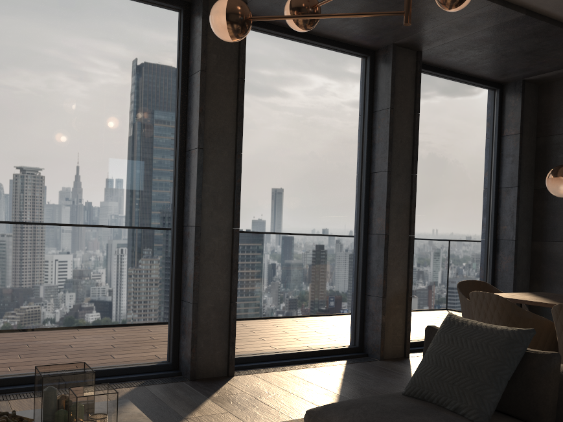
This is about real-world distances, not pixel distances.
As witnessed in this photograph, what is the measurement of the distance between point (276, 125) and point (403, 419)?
327cm

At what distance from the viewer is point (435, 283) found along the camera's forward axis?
6131 millimetres

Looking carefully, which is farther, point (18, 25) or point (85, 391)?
point (18, 25)

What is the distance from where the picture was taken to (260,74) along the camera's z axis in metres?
5.09

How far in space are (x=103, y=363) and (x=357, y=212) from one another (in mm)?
2716

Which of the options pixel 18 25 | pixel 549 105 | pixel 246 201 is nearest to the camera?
pixel 18 25

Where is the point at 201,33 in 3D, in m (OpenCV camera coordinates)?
(-0.61, -1.35, 4.51)

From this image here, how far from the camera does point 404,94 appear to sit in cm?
559

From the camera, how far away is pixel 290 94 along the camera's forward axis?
5.24m

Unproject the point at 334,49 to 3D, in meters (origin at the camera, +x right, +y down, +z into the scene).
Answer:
(0.50, -1.52, 5.50)

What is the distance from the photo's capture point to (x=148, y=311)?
453 cm

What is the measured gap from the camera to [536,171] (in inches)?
259

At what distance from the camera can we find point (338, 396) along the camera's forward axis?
13.4 feet

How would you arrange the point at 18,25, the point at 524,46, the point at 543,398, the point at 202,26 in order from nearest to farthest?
the point at 543,398
the point at 18,25
the point at 202,26
the point at 524,46

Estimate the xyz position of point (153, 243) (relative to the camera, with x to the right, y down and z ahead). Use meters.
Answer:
(-1.01, 0.26, 4.57)

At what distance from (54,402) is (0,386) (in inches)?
83.6

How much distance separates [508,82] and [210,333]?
4.51 meters

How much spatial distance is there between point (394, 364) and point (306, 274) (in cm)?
116

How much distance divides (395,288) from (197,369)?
212cm

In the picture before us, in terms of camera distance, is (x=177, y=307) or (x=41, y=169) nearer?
(x=41, y=169)

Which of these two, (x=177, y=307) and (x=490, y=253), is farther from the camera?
(x=490, y=253)

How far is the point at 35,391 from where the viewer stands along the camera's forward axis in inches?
91.3

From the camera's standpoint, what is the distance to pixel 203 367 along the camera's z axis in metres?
4.47
